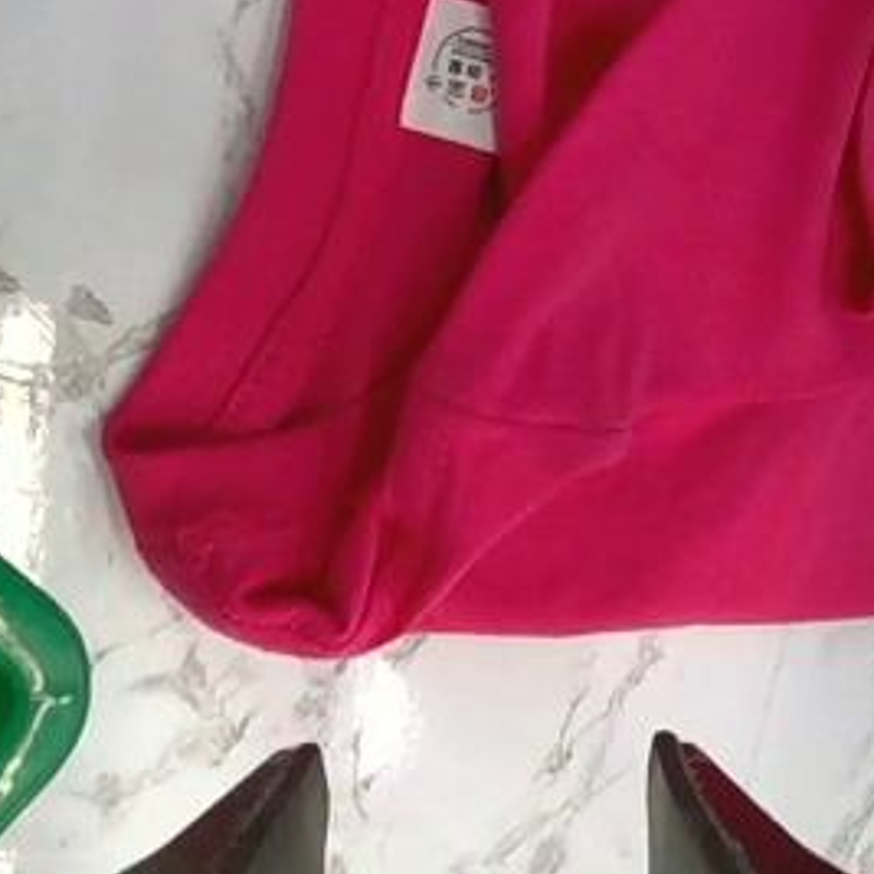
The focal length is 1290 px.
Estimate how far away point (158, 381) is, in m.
0.236
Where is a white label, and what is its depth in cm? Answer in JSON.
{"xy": [450, 103], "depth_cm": 25.0}
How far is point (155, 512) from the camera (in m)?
0.238
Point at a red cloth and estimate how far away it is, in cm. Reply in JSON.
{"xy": [790, 325], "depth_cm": 31.6}
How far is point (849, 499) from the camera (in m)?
0.359
